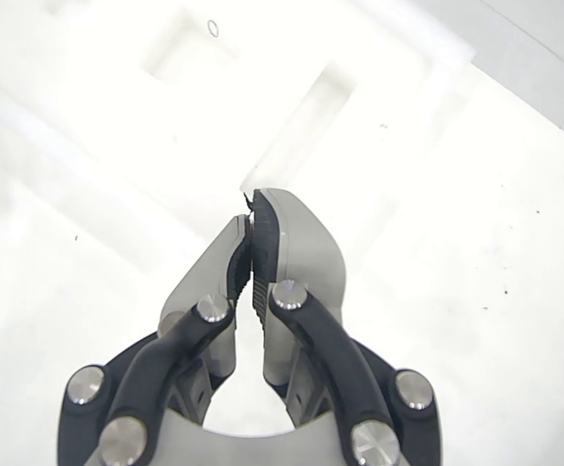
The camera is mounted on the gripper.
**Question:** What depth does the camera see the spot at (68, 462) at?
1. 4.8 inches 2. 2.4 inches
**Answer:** 2.

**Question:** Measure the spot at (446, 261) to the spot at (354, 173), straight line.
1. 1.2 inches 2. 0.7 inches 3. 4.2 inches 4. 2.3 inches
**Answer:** 3.

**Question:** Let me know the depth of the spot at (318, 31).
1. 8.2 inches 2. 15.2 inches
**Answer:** 1.

